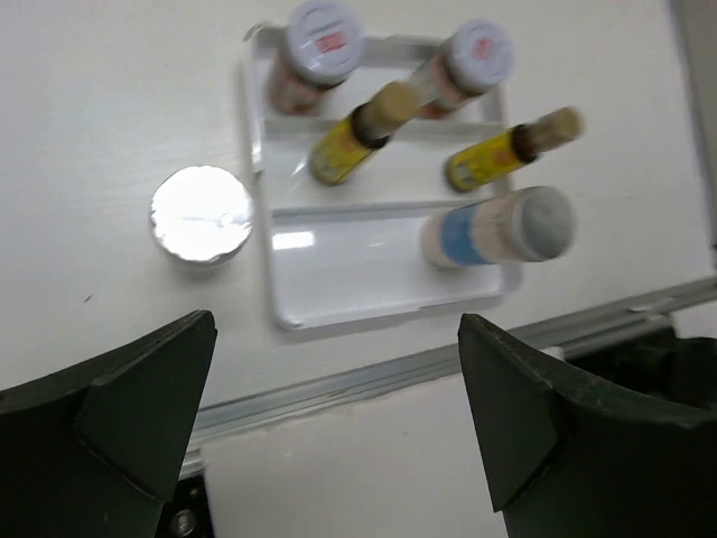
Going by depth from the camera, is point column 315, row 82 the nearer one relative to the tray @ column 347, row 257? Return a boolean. true
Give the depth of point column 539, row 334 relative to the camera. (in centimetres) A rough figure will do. Its depth is about 51 cm.
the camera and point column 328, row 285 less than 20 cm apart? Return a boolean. false
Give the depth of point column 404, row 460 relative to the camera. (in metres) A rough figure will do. Approximately 0.44 m.
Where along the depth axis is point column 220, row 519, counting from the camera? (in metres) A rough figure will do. Roughly 0.38 m from the viewpoint.
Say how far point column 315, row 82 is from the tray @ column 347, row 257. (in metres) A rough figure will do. That's roughly 0.16 m.
